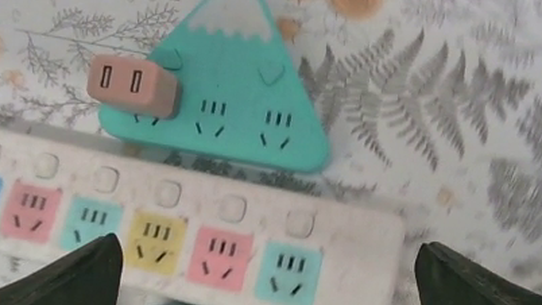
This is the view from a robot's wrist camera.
Prompt: If this image were spun half a turn, would the gripper appear left of the plug?
Response: Yes.

Prompt: If this photo were mirrored horizontally, on which side of the gripper would the plug appear, left or right?
Response: Right.

